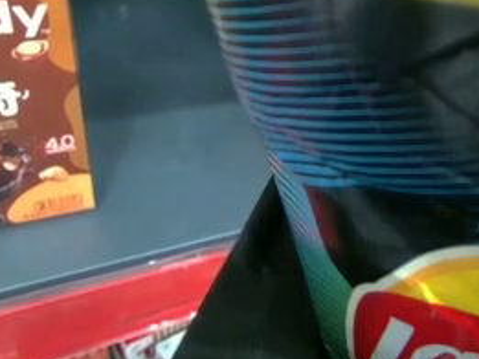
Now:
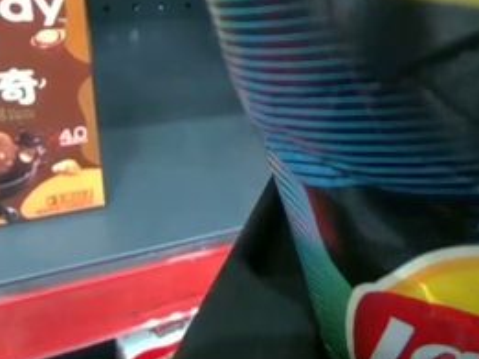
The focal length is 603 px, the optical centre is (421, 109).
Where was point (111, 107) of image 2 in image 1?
[99, 94]
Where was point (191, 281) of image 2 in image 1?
[185, 287]
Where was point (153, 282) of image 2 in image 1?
[146, 290]
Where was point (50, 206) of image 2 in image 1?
[38, 210]
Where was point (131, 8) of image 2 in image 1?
out of view
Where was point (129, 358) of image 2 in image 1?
hidden
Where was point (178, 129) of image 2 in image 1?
[171, 120]
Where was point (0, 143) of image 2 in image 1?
out of view
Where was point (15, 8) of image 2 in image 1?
out of view
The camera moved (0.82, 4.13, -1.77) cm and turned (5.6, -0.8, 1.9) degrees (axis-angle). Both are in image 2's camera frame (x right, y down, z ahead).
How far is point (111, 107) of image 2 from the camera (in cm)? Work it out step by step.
Match in image 1: (99, 94)
Lens distortion: small
With the camera's turn undone = (99, 94) rotated by (-5.6, 0.8, -1.9) degrees = (109, 163)
Disparity in y = 163 - 107 = 56 px
Pixels from centre = 163 - 109 = 54 px
Depth = (focal length × move down - pixels from centre × move ahead) / disparity = (603 × 4.13 - 54 × (-1.77)) / 56 = (2490.39 - (-95.58)) / 56 = 2585.97 / 56 = 46.2 cm
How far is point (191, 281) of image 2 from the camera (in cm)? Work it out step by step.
Match in image 1: (185, 287)
Lens distortion: small
With the camera's turn undone = (185, 287) rotated by (-5.6, 0.8, -1.9) degrees = (194, 360)
Disparity in y = 360 - 281 = 79 px
Pixels from centre = 360 - 109 = 251 px
Depth = (focal length × move down - pixels from centre × move ahead) / disparity = (603 × 4.13 - 251 × (-1.77)) / 79 = (2490.39 - (-444.27)) / 79 = 2934.66 / 79 = 37.1 cm
